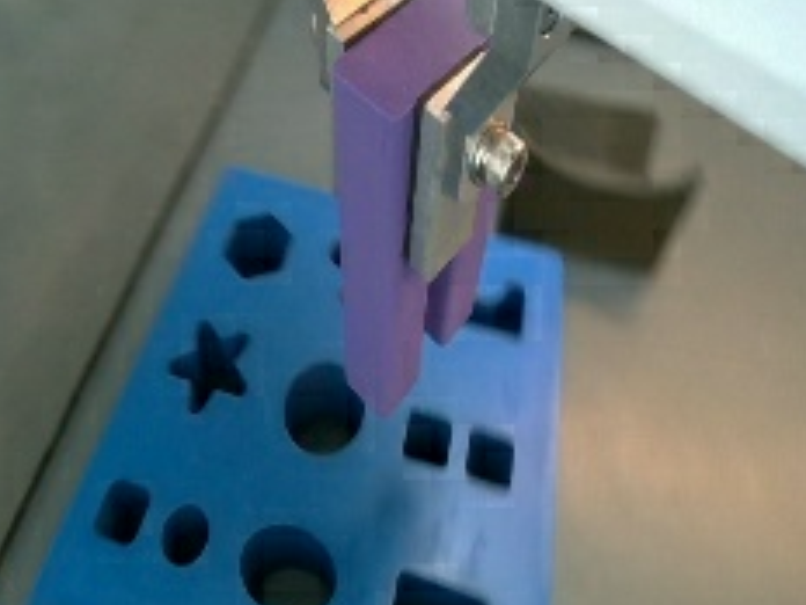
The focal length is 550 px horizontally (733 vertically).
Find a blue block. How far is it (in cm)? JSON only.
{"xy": [237, 453], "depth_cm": 27.5}
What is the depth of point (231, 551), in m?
0.253
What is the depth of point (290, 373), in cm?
29.7
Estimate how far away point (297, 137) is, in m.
0.461
